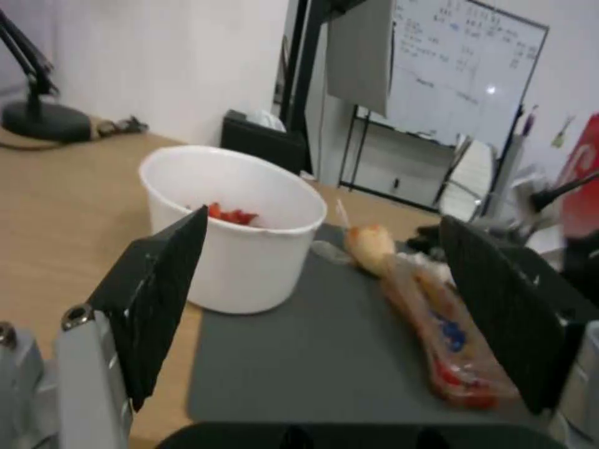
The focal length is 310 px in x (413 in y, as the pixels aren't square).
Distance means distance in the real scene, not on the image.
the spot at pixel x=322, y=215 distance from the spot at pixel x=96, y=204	13.5 in
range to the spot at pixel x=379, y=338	15.3 in
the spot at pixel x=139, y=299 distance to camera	3.1 in
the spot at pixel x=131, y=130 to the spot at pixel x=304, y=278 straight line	22.1 in
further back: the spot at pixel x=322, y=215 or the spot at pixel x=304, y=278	the spot at pixel x=304, y=278
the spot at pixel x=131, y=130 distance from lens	29.1 in
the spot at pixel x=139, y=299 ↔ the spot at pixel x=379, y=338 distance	14.0 in
